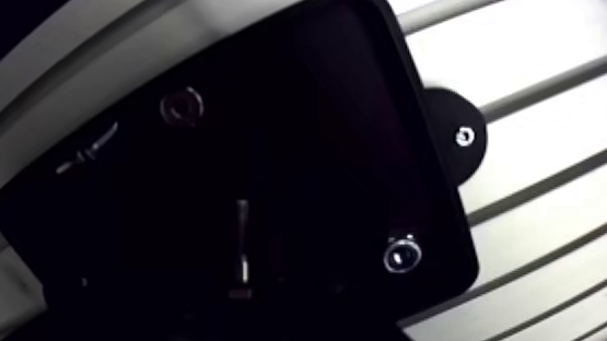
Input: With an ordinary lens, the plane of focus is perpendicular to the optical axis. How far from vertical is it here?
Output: ~66 degrees
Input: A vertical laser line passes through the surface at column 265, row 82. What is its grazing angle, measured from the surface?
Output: ~89 degrees
